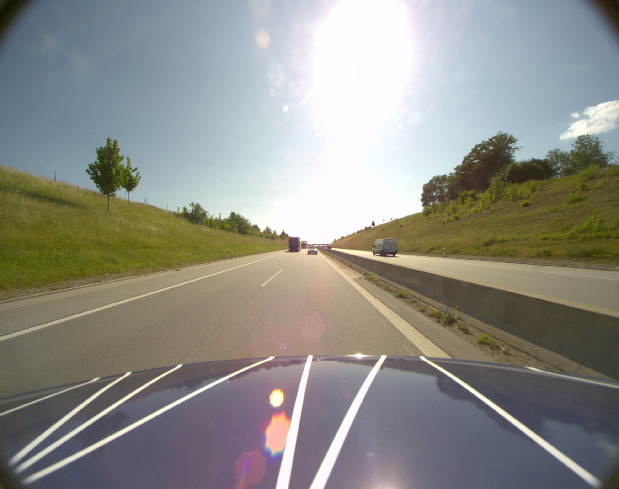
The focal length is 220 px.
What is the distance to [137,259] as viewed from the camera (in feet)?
50.8

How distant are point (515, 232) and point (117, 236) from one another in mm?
38928

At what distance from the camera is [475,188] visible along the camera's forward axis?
2697 inches

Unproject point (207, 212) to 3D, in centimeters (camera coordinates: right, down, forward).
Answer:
(-2068, -698, 4371)

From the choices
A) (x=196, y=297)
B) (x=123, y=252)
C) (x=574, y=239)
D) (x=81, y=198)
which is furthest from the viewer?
(x=81, y=198)

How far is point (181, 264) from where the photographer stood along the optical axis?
18.2 meters

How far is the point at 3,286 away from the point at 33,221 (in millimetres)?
7708

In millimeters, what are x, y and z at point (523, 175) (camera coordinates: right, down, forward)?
(57545, -19304, 58843)

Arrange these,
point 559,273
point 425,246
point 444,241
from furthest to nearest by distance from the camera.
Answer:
point 425,246
point 444,241
point 559,273

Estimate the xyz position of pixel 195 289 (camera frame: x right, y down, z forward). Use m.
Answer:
(-4.75, 1.73, 8.96)

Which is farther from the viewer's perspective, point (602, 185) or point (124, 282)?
point (602, 185)

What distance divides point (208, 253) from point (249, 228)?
4453 centimetres

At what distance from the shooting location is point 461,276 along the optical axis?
11.0 metres

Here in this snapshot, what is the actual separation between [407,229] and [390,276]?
216ft

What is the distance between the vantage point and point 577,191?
27.0 meters

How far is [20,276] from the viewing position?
890 centimetres

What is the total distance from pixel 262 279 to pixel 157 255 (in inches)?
481

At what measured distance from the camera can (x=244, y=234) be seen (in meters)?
60.9

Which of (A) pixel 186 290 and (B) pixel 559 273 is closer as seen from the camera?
(A) pixel 186 290

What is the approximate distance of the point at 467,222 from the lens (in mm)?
39688

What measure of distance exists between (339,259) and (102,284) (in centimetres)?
1927

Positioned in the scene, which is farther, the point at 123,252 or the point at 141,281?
the point at 123,252

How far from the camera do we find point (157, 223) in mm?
26830
